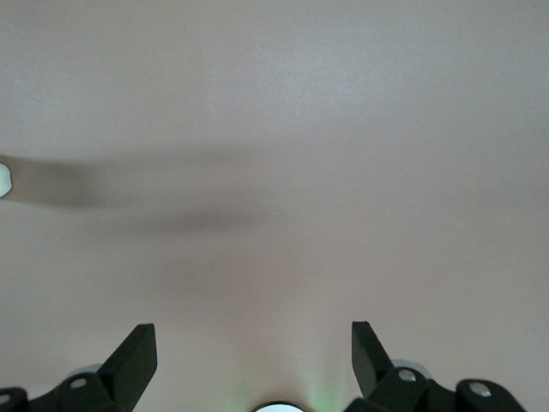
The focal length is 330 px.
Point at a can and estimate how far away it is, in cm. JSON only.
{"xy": [3, 178], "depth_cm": 53.0}
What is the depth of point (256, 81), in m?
0.513
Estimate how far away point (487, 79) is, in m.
0.521
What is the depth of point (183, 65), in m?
0.503
